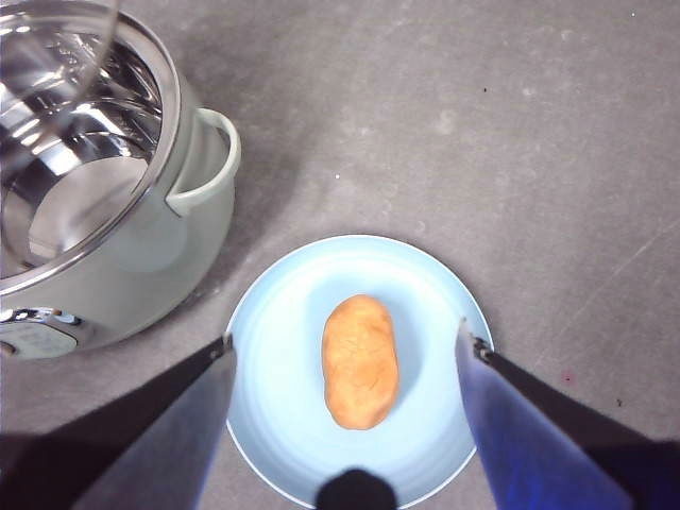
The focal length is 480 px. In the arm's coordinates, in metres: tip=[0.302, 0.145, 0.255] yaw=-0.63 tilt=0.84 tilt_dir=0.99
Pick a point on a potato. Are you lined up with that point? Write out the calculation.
Potato: at (357, 350)
Where the gripper would land if it went straight down: (360, 431)
Gap right in the image ≈ -0.001 m
Gap up in the image ≈ 0.047 m
Image right, in the arm's axes = (cos(yaw), sin(yaw)) = (cos(-0.63), sin(-0.63)) = (0.808, -0.589)
Image up, in the arm's axes = (-sin(yaw), cos(yaw)) = (0.589, 0.808)
Move = gap right * image right + gap up * image up = -0.001 * (0.808, -0.589) + 0.047 * (0.589, 0.808) = (0.027, 0.039) m
New position = tip + move = (0.302, 0.145) + (0.027, 0.039) = (0.329, 0.184) m
Distance to move = sqrt(0.027^2 + 0.039^2) = 0.047 m
Lined up (within 0.02 m)? 0.047 >= 0.02, so no
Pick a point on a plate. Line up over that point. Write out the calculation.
Plate: at (284, 430)
Where the gripper would land if it went straight down: (360, 431)
Gap right in the image ≈ -0.055 m
Gap up in the image ≈ 0.004 m
Image right, in the arm's axes = (cos(yaw), sin(yaw)) = (cos(-0.63), sin(-0.63)) = (0.808, -0.589)
Image up, in the arm's axes = (-sin(yaw), cos(yaw)) = (0.589, 0.808)
Move = gap right * image right + gap up * image up = -0.055 * (0.808, -0.589) + 0.004 * (0.589, 0.808) = (-0.042, 0.036) m
New position = tip + move = (0.302, 0.145) + (-0.042, 0.036) = (0.260, 0.181) m
Distance to move = sqrt((-0.042)^2 + 0.036^2) = 0.055 m
Lined up to begin with (within 0.02 m)? 0.055 >= 0.02, so no
